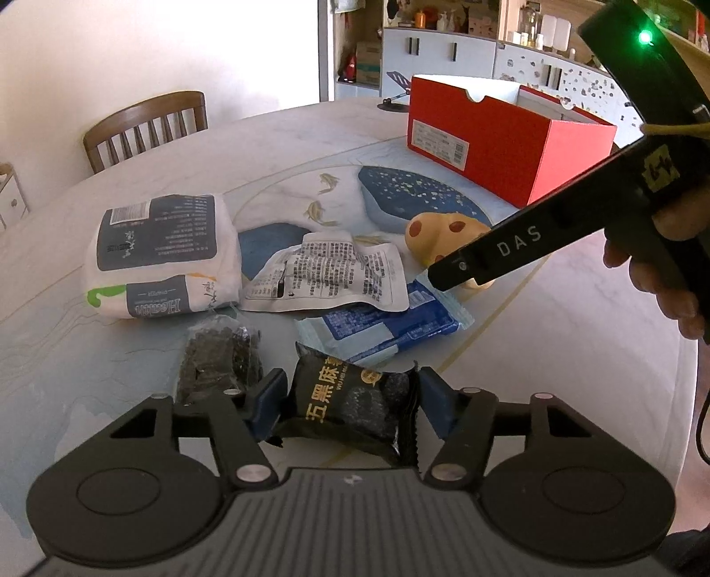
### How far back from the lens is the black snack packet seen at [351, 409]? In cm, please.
12.9 centimeters.

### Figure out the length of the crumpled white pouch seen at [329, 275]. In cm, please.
10.3 centimeters.

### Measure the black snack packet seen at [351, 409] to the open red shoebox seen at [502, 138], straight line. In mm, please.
317 millimeters.

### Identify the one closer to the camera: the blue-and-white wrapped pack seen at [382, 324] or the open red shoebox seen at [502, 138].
The blue-and-white wrapped pack.

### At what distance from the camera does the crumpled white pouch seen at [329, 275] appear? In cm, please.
20.8 centimeters.

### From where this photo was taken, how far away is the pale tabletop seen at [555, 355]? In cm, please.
18.8 centimeters.

